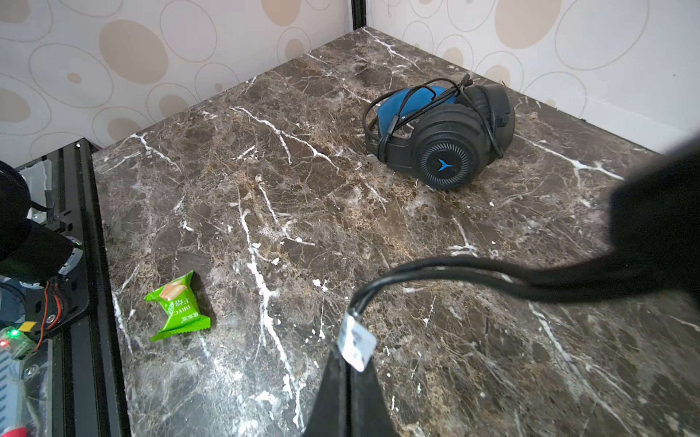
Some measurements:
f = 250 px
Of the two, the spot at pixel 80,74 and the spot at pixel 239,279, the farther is the spot at pixel 80,74.
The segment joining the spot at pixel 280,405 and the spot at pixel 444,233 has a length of 0.253 m.
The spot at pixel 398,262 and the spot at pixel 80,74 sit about 0.659 m from each other.
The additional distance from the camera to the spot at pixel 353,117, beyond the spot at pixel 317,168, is 0.064 m.
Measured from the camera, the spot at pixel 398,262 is 0.301 m away.
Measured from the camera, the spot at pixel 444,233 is 0.316 m away.
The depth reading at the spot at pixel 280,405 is 0.235 m.
